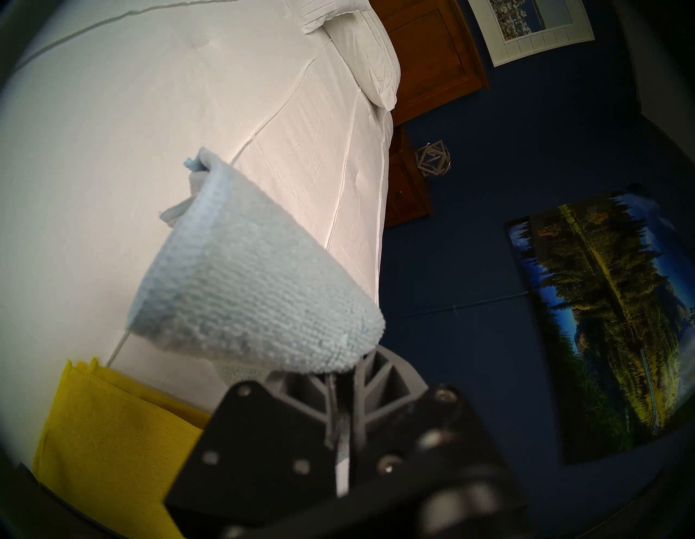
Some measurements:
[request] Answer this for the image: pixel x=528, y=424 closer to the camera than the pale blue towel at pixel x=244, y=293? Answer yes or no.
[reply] no
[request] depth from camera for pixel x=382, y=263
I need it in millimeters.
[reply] Close to 1784 millimeters.
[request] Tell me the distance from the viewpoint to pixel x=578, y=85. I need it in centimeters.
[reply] Its depth is about 126.2 centimeters.
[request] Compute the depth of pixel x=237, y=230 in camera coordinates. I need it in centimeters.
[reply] About 7.6 centimeters.
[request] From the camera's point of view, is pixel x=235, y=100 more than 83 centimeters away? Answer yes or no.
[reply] no
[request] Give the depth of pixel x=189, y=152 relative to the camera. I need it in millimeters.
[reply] About 276 millimeters.
